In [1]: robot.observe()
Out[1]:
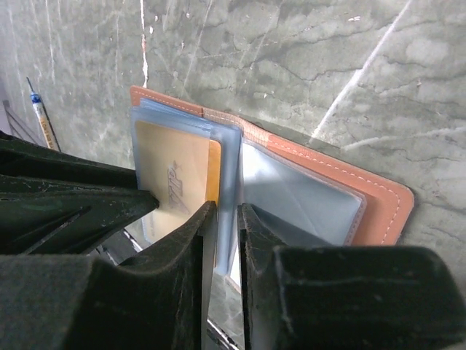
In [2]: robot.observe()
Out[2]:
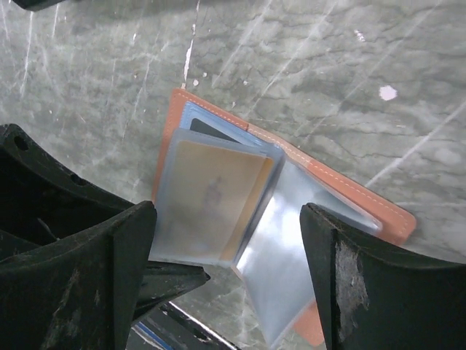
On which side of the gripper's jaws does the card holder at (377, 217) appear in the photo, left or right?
right
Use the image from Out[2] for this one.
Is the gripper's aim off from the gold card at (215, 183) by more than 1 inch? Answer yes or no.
no
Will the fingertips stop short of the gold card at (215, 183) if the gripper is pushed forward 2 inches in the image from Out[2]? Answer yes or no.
no
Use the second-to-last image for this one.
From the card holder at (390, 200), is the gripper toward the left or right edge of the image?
left
